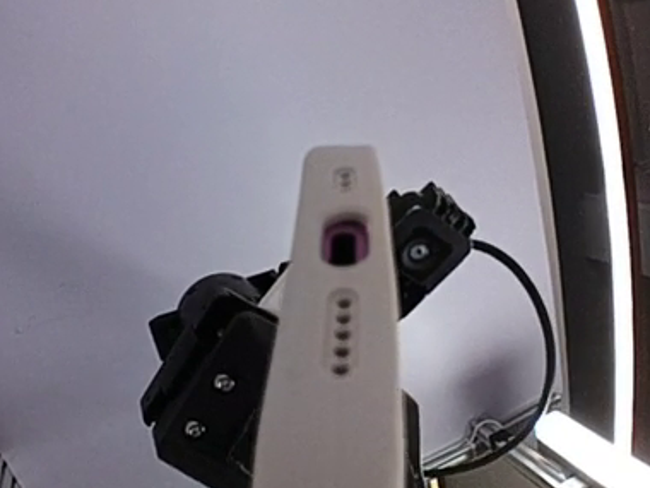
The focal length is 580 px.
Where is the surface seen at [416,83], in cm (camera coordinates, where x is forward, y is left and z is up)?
(80.5, -13.1, 22.9)

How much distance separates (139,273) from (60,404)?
21.8cm

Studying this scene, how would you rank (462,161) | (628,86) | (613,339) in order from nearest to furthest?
(462,161), (613,339), (628,86)

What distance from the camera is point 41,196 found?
0.656 m

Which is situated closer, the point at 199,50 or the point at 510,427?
the point at 199,50

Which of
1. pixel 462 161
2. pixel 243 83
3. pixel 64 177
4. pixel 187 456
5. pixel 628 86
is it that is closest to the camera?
pixel 187 456

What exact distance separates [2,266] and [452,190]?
641 mm

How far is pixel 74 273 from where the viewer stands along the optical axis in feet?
2.265

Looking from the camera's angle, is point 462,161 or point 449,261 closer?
point 449,261

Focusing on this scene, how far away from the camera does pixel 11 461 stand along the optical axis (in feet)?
2.314

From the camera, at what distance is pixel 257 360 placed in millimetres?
205

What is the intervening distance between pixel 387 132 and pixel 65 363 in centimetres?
54.1

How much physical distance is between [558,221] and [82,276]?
2.738 m

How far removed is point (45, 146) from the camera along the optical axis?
64.5 centimetres

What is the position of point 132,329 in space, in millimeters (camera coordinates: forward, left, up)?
(734, 252, -113)

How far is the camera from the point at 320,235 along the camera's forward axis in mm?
87

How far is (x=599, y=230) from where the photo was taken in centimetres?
268.5

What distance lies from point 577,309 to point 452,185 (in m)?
2.470

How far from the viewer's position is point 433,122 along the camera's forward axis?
829 millimetres

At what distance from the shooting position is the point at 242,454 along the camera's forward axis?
21.2cm

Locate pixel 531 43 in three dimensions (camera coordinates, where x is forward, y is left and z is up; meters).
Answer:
(2.702, -1.041, 1.005)

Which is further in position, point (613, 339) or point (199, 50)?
point (613, 339)

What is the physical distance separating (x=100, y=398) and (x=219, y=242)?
27.2cm
